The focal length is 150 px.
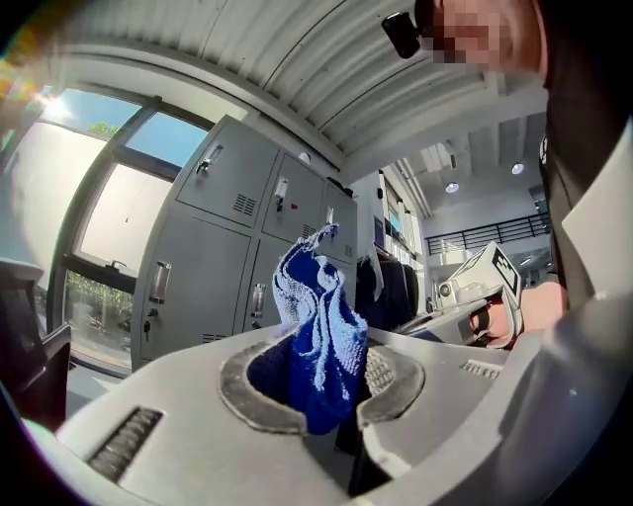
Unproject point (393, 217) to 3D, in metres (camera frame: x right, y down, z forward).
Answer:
(2.149, -0.939, 3.898)

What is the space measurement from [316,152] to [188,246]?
1631 millimetres

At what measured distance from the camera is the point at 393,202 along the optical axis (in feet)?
14.08

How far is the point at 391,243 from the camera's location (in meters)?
3.23

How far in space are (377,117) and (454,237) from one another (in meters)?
5.71

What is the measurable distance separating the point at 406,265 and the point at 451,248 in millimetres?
4906

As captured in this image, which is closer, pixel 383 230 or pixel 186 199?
pixel 186 199

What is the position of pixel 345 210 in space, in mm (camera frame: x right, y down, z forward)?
(174, -244, 879)

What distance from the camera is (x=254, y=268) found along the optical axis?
18.32 inches

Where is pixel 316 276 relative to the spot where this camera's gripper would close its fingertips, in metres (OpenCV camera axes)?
(-0.009, -0.033, 0.012)

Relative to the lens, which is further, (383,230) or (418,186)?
(418,186)

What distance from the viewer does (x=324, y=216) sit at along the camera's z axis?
2.427 feet

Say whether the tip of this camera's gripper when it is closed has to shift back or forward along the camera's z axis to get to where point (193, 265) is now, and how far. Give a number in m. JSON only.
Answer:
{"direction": "forward", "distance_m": 0.232}

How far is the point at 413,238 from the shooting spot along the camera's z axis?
496.9 cm

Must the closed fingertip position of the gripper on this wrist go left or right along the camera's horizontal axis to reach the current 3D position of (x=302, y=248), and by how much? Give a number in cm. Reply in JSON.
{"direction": "left", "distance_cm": 2.1}

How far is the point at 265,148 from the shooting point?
1.815ft

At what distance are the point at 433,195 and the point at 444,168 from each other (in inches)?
48.79

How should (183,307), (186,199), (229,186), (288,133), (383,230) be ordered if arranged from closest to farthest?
1. (183,307)
2. (186,199)
3. (229,186)
4. (288,133)
5. (383,230)

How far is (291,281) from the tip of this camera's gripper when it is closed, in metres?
0.04

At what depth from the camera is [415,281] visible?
168.2 centimetres

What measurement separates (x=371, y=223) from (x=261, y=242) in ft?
6.06

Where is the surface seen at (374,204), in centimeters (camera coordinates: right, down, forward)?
(91.9, -75.5, 224.8)

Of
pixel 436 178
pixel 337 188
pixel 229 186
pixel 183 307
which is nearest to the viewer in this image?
pixel 183 307

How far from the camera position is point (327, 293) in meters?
0.10

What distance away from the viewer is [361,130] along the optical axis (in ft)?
4.38

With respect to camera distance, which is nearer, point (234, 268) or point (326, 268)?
point (326, 268)

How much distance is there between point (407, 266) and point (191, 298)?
2011 mm
